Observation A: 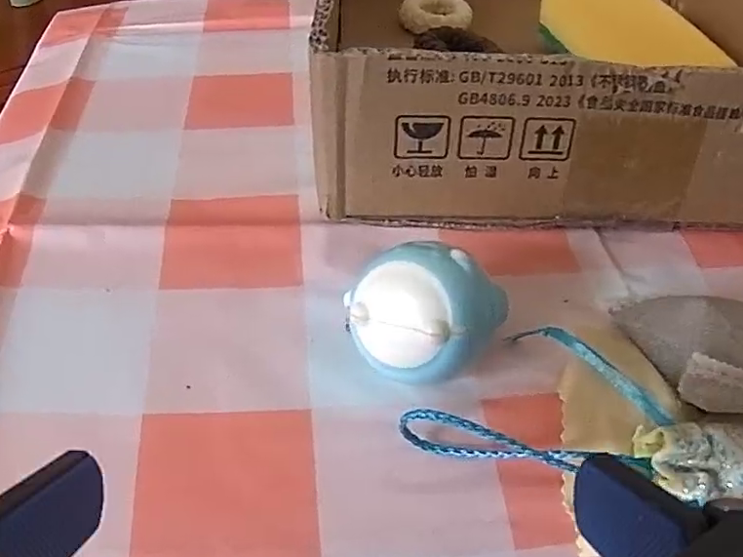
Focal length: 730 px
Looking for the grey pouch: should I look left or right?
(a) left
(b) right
(b)
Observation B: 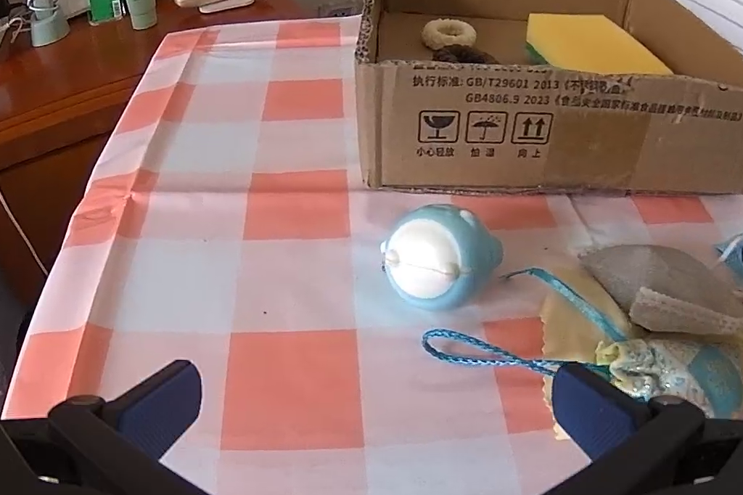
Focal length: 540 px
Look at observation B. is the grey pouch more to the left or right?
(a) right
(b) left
(a)
